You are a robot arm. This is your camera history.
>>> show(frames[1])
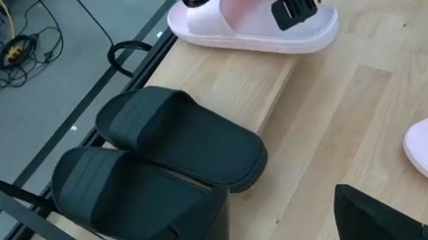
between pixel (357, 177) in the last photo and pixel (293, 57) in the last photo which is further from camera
Pixel (293, 57) in the last photo
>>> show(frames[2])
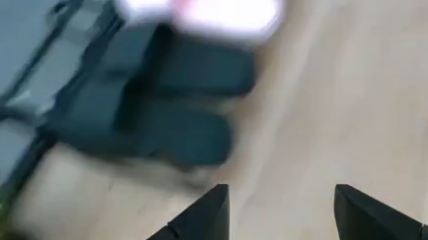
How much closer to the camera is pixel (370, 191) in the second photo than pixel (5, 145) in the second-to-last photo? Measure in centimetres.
152.2 cm
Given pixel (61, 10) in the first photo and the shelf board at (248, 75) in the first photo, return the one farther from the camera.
Pixel (61, 10) in the first photo
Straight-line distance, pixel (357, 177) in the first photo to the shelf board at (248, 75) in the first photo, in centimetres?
19.7 cm
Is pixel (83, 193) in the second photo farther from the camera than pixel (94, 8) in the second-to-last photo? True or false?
False
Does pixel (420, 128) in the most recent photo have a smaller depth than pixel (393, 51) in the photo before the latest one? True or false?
True
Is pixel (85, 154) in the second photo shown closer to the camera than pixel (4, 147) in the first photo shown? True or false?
True
